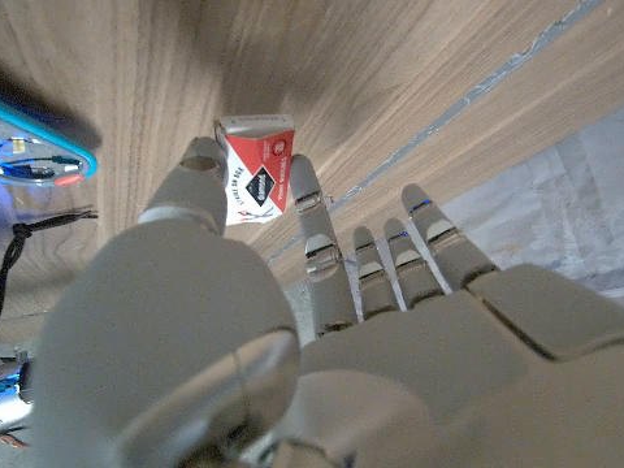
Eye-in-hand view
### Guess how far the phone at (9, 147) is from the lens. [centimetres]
Somewhere near 15.6 centimetres.

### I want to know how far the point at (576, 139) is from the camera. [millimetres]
About 373 millimetres.

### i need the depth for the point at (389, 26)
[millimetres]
Its depth is about 163 millimetres.

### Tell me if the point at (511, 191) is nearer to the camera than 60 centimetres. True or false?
True

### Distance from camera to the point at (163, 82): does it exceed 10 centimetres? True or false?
True

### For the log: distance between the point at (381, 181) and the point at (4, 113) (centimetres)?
Just about 31.6 centimetres.

